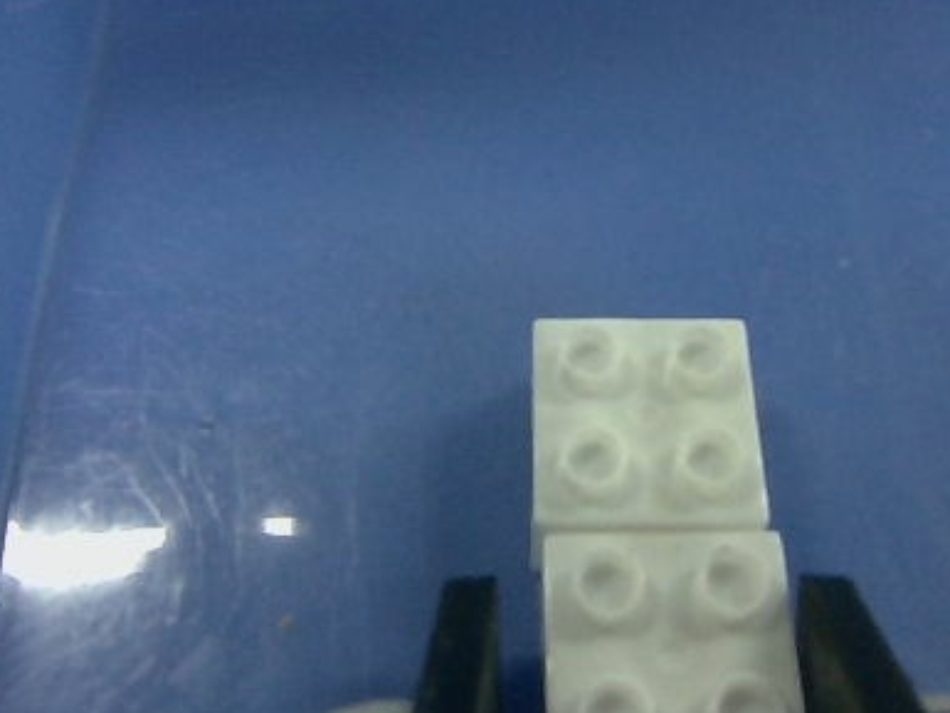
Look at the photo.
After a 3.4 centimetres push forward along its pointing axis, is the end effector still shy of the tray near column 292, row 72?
Yes
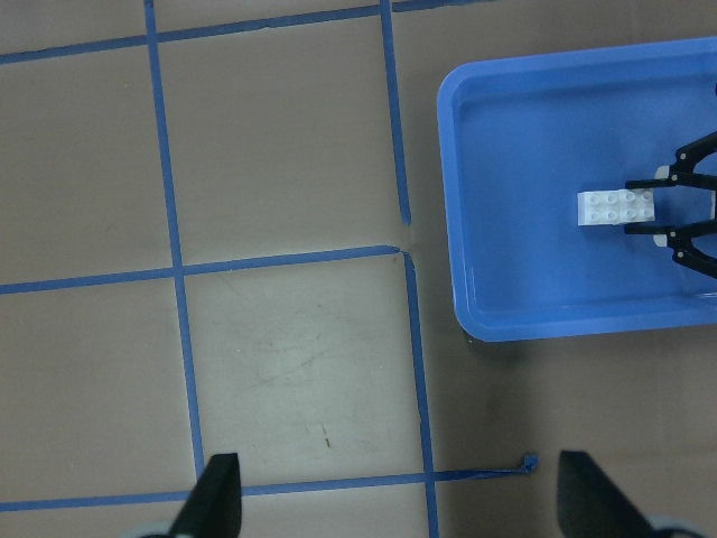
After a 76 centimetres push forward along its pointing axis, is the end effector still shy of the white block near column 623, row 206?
No
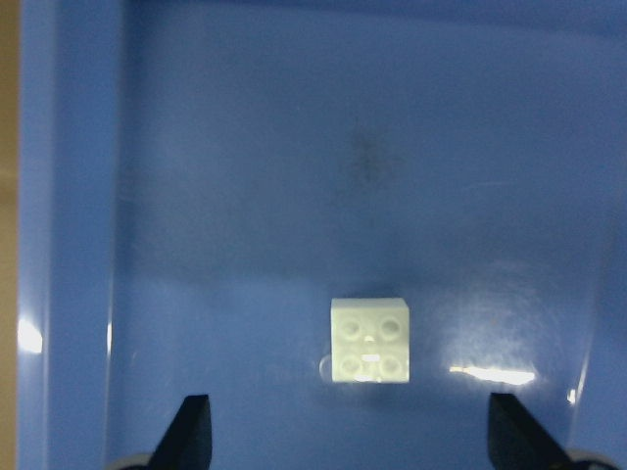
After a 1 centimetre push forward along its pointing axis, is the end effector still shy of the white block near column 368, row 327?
Yes
